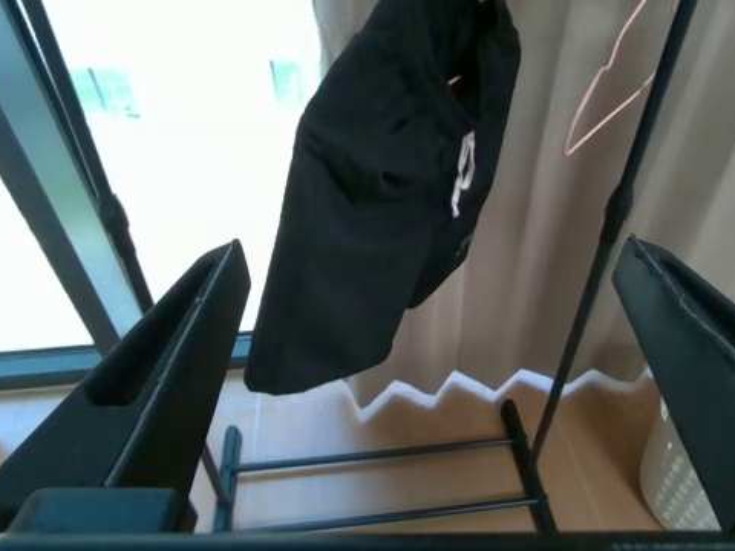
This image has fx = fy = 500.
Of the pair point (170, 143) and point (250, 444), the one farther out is point (250, 444).
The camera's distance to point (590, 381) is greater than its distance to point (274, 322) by 94.3 centimeters.
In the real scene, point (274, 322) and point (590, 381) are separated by 125.9 centimeters, point to point.
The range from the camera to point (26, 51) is 92.9 centimeters.
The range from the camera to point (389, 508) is 124.4 centimeters.
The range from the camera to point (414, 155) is 52.8 centimeters.
